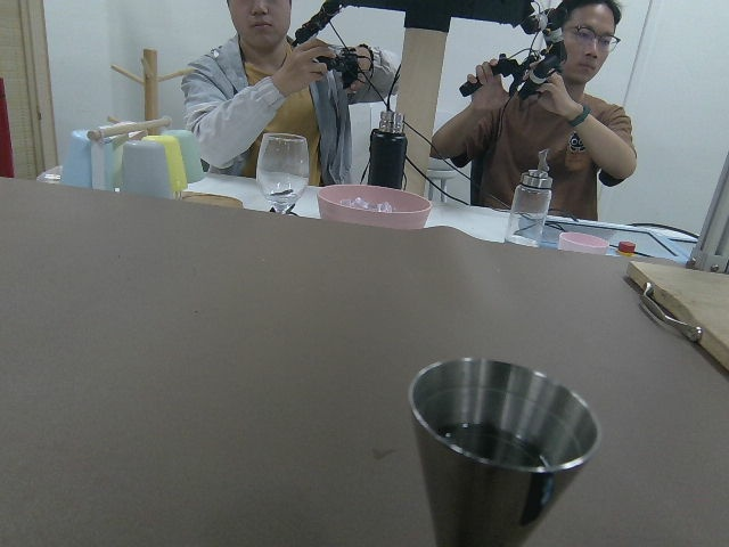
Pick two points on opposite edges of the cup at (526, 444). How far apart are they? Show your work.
True size ≈ 4.4 cm
Endpoints: (422, 464), (599, 431)
Apparent size = √((599 − 422)² + (464 − 431)²) = 180 px
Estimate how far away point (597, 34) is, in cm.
152.3
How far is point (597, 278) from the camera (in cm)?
60.6
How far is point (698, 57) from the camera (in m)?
2.34
